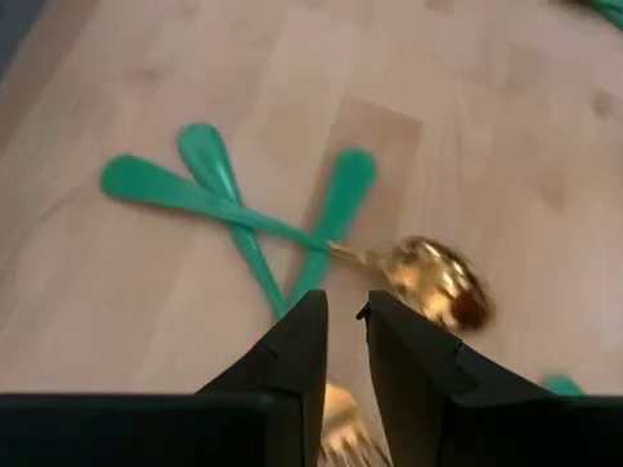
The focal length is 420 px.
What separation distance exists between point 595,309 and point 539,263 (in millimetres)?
38

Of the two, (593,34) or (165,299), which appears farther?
(593,34)

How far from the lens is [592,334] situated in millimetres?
217

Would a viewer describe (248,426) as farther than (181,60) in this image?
No

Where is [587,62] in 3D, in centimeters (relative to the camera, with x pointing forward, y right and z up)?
(28.5, 18.9, 11.7)

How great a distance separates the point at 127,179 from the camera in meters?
0.194

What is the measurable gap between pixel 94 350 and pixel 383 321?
138mm

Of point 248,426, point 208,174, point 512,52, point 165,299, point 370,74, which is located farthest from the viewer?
point 512,52

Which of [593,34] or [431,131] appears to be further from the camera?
[593,34]

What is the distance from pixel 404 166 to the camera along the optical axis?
231 mm

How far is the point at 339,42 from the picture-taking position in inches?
9.92

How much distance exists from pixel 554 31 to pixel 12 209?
13.59 inches

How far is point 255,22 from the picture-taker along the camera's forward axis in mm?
246

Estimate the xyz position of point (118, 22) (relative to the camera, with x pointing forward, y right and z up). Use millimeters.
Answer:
(229, -105, 115)

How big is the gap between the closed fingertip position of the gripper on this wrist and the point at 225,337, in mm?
93

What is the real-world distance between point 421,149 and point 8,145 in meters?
0.207

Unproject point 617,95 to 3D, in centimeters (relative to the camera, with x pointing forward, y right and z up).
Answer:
(28.0, 20.5, 9.3)

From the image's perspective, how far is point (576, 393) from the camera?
204mm

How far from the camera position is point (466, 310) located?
20.0 centimetres

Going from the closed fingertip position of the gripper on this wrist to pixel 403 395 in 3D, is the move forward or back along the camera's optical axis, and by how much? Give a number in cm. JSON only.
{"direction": "back", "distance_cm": 2.9}

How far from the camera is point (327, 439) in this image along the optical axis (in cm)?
17.7

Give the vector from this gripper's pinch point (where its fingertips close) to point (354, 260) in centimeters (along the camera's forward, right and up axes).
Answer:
(9.6, 1.1, 0.7)

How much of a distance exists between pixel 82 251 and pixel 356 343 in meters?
0.130

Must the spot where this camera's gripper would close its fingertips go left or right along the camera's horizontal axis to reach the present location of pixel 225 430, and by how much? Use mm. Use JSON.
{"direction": "left", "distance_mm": 18}

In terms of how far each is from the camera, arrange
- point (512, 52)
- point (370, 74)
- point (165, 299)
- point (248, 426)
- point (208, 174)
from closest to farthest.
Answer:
1. point (248, 426)
2. point (165, 299)
3. point (208, 174)
4. point (370, 74)
5. point (512, 52)

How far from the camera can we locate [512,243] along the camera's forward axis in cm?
22.7

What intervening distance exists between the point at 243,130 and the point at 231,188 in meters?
0.036
